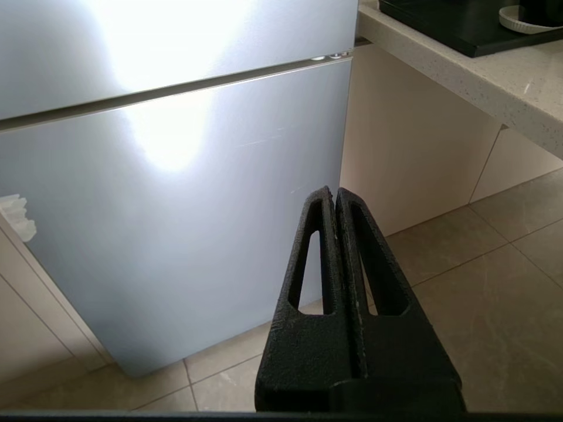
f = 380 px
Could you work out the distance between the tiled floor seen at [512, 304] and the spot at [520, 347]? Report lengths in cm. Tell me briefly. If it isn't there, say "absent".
Around 15.1 centimeters.

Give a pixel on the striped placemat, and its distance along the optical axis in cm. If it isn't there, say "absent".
absent

